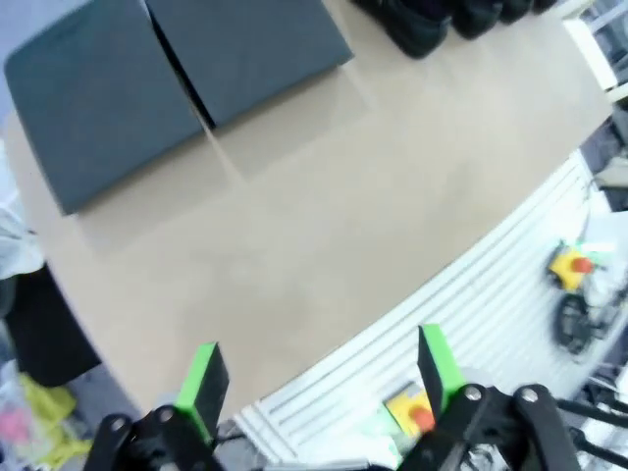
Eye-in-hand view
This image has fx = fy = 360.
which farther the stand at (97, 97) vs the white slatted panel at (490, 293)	The white slatted panel
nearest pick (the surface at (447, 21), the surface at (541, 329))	The surface at (447, 21)
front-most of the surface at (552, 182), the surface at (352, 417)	The surface at (352, 417)
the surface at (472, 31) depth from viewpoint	52.0cm
